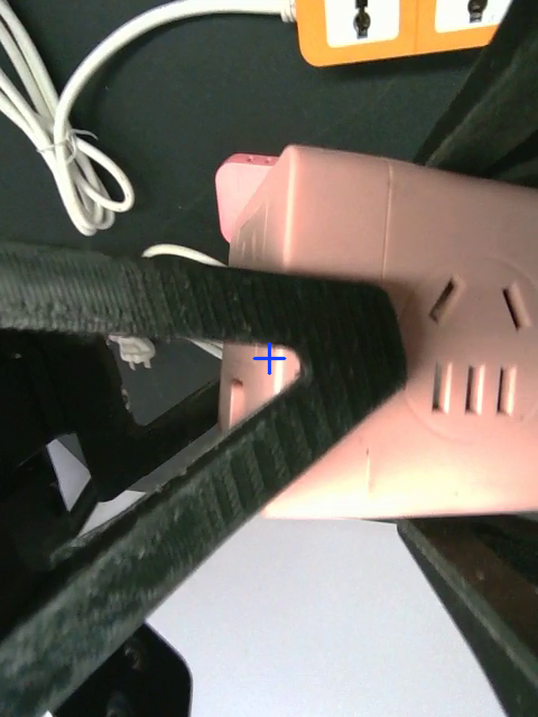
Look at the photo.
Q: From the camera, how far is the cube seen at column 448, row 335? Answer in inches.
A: 2.9
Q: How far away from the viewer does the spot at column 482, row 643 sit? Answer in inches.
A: 2.4
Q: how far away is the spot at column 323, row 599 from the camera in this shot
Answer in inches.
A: 23.2
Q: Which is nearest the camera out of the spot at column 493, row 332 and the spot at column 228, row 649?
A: spot at column 493, row 332
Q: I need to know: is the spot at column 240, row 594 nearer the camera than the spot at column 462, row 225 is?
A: nope
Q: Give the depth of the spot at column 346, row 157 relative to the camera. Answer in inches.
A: 2.7
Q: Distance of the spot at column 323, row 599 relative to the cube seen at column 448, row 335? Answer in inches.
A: 24.3
